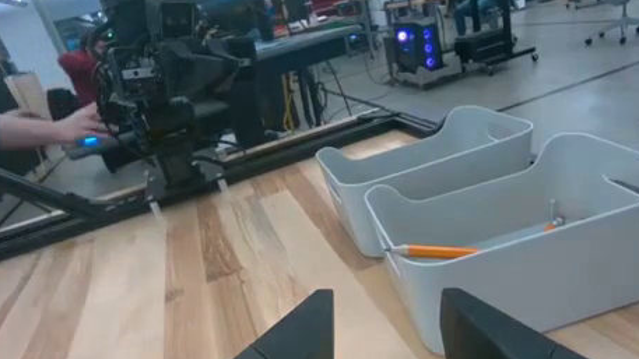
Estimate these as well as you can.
Query: how much do we shift the wrist sideways to center the fingers on the orange pencil
Use a full sentence.
Result: Relative to the jaws, the side-to-side position of the orange pencil is 0.040 m right.
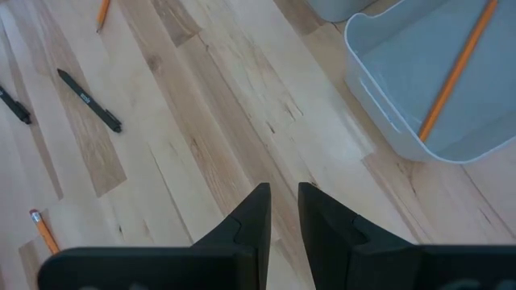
Query: how much do we shift the wrist sideways to center the fingers on the black pen at <102, 113>
Use a full sentence.
Result: Relative to the jaws, the side-to-side position of the black pen at <102, 113> is 0.210 m left.
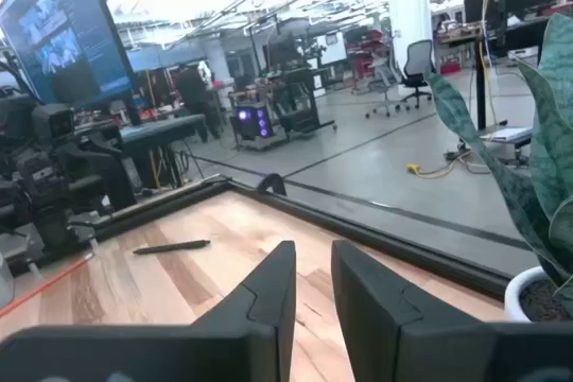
Query: how much do we shift the wrist sideways to center the fingers on the potted plant
Use a full sentence.
Result: Relative to the jaws, the side-to-side position of the potted plant is 0.155 m right.
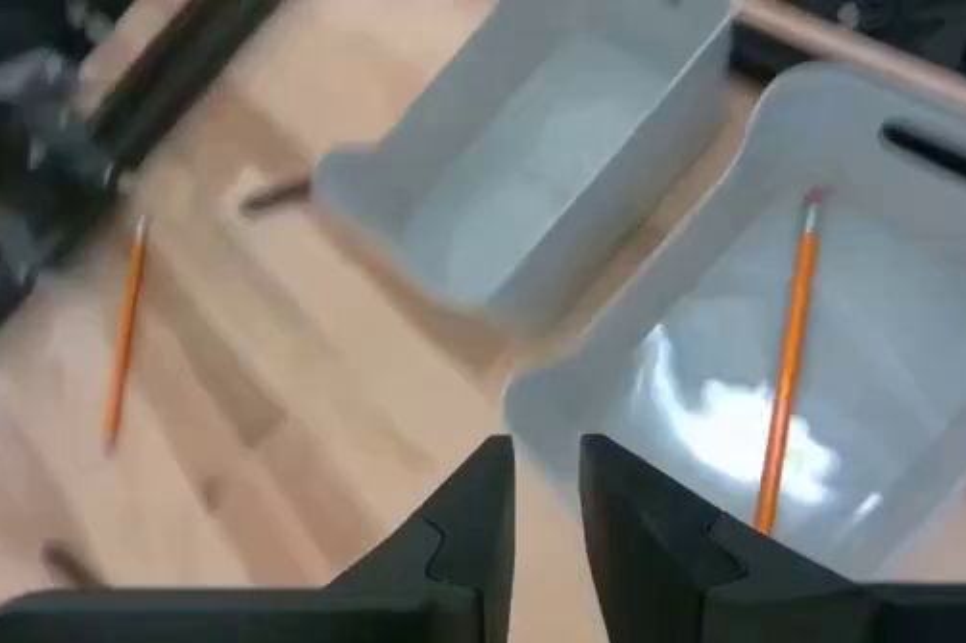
Query: how much do we shift the wrist sideways to center the fingers on the pencil at <805, 252>
Use a full sentence.
Result: Relative to the jaws, the side-to-side position of the pencil at <805, 252> is 0.144 m right.
